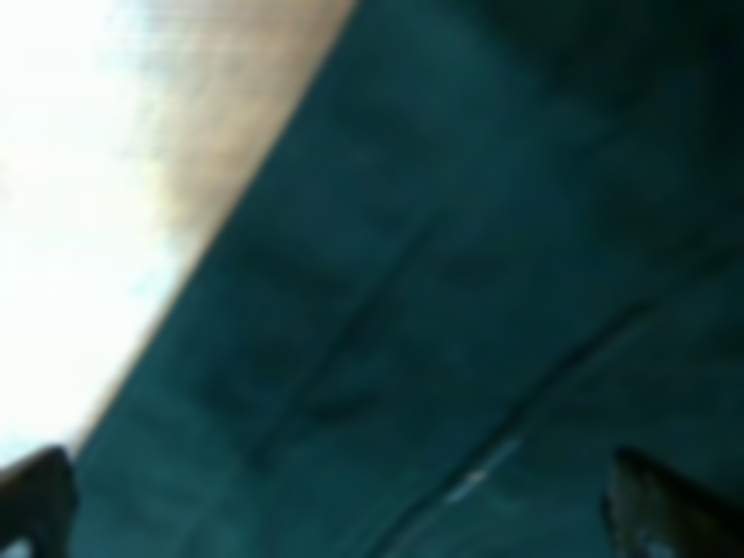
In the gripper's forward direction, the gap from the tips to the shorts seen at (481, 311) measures 4.8 cm.
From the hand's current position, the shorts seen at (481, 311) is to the right.
